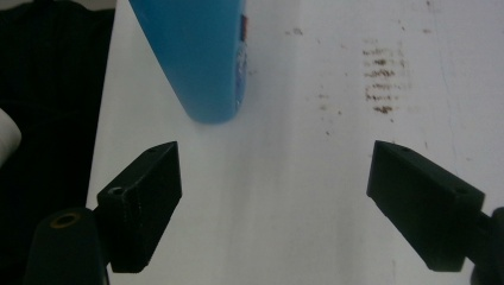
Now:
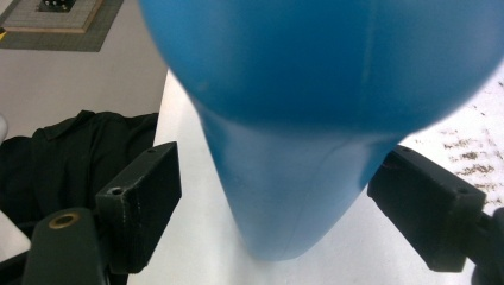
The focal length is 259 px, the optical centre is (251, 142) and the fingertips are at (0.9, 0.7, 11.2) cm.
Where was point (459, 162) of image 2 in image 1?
[370, 66]
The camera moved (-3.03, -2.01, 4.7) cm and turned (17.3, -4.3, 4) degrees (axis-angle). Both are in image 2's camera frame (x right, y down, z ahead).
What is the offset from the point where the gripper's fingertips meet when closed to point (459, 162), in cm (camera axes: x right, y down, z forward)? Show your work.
In image 1: (370, 66)
Lens distortion: small
Without the rotation = (370, 66) rotated by (-17.3, 4.3, -4) degrees = (385, 136)
Shift in x = 385 - 459 = -74 px
Pixels from centre = 385 - 251 = 134 px
Depth = (focal length * move right - pixels from centre * move ahead) / shift = (259 * (-3.03) - 134 * 4.7) / (-74) = (-784.77 - 629.8) / (-74) = -1414.57 / (-74) = 19.1 cm
Right of the camera ~ 15.5 cm
Down from the camera ~ 1.5 cm
Offset = (right, down, depth) - fingertips = (15.5, 1.5, 19.1) - (0.9, 0.7, 11.2) = (14.6, 0.8, 7.9) cm
Between the fingers? no
